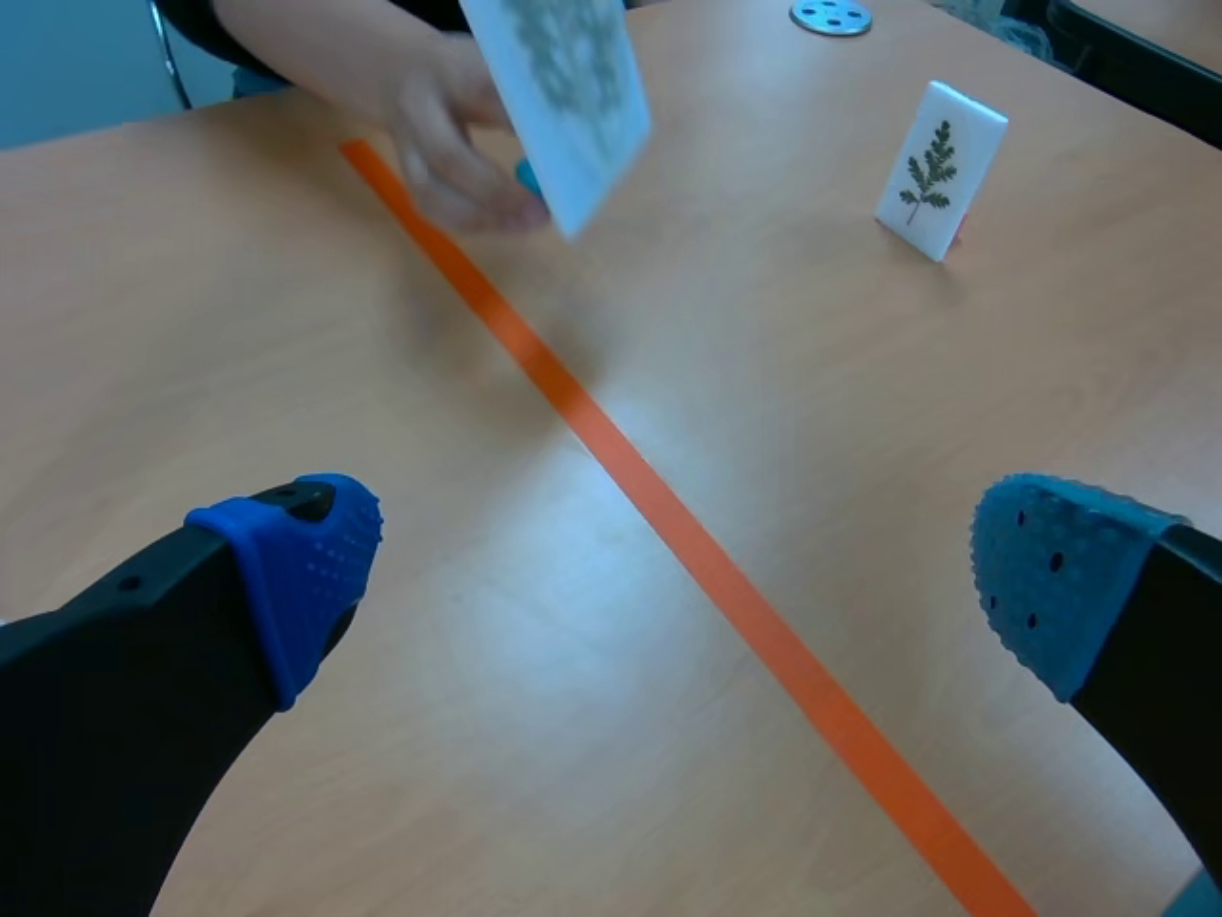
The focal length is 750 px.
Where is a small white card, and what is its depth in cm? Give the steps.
Location: (957, 134)
Edge pixels: (900, 154), (976, 190)
Size in the image = √((976 − 900)² + (190 − 154)²) = 84 px
Physical size ≈ 5.3 cm
Depth = focal length × physical size / size in the image = 750 × 5.3 / 84 = 47.3 cm
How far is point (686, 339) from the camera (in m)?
0.408
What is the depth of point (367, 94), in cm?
38.6
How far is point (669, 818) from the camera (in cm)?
26.8
